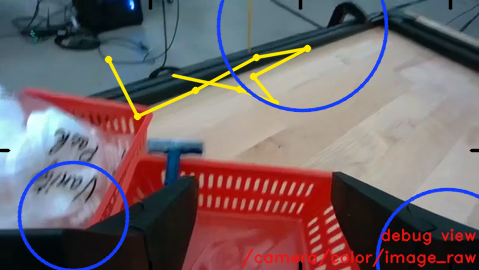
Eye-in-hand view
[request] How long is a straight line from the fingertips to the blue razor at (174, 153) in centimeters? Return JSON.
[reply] {"estimate_cm": 8.2}
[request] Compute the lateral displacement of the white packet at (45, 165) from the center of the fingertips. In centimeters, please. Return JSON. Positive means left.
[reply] {"left_cm": 12.5}
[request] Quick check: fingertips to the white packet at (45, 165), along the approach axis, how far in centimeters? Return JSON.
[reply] {"estimate_cm": 2.9}
